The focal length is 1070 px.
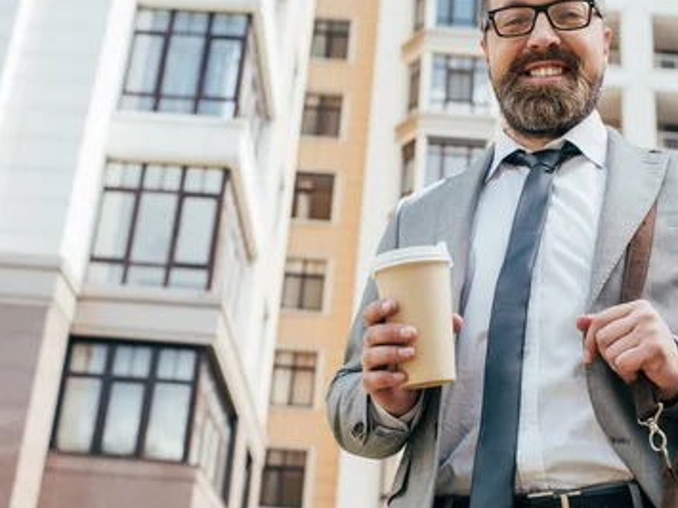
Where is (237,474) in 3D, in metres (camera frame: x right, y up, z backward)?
(-1.86, -4.08, -19.89)

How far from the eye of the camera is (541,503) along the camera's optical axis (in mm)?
2170

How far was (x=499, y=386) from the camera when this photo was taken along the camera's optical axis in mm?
2346

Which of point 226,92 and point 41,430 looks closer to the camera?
point 41,430

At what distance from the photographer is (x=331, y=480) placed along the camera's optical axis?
26.7 m

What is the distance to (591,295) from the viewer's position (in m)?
2.40

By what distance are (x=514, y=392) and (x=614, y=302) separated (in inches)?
12.2

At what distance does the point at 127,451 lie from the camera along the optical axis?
15087 millimetres

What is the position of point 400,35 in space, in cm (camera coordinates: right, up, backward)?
(178, 636, -3108)

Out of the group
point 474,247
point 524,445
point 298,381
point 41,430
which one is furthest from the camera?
point 298,381

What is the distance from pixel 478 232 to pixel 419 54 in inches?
1093

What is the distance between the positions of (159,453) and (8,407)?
7.37 ft

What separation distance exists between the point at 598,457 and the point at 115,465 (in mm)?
13387

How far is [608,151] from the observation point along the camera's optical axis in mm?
2762

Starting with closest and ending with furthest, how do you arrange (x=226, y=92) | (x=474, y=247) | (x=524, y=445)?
(x=524, y=445)
(x=474, y=247)
(x=226, y=92)

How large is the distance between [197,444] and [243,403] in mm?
3907

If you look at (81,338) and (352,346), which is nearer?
(352,346)

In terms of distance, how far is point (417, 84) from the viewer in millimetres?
30121

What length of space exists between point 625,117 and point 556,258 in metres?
28.2

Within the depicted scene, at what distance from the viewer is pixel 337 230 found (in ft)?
96.6

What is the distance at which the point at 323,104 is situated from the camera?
102 feet

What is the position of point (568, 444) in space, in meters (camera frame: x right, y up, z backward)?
(0.49, -0.40, -2.23)

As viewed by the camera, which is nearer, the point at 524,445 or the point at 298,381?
the point at 524,445
